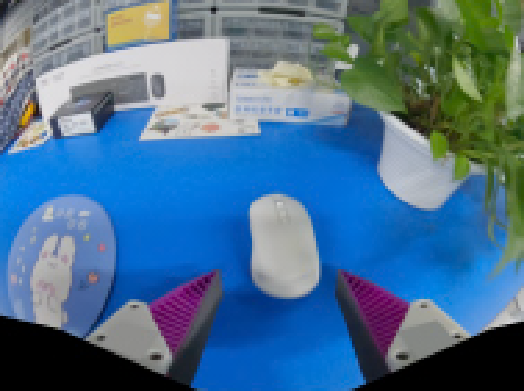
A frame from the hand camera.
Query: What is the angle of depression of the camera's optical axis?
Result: 45 degrees
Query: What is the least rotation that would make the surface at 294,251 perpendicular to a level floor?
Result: 81 degrees
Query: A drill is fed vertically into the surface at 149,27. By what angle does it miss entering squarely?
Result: 89 degrees
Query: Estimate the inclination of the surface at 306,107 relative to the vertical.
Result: 0 degrees
